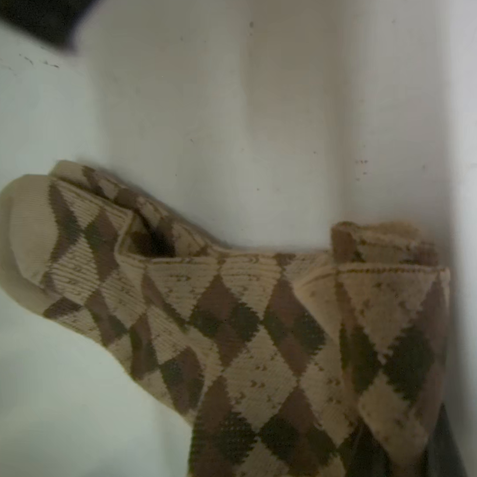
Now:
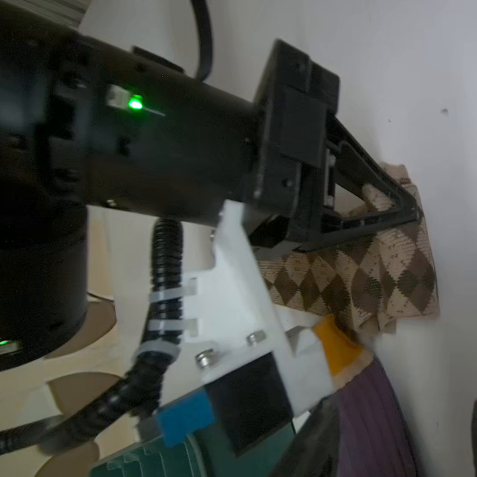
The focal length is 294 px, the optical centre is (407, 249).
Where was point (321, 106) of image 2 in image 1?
moved
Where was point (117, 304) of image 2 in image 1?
out of view
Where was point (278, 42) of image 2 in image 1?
moved
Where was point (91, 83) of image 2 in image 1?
moved
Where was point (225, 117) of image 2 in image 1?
moved
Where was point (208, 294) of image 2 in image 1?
out of view
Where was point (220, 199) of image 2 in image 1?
moved
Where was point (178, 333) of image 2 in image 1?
moved
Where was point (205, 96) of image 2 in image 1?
moved
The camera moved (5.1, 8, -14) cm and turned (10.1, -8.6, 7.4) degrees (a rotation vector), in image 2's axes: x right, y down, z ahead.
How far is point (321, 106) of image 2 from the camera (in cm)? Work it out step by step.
Match in image 1: it moved, so can't triangulate
Depth ≈ 11.6 cm
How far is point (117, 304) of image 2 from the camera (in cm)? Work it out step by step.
Match in image 1: out of view, so can't triangulate
Depth ≈ 51.7 cm
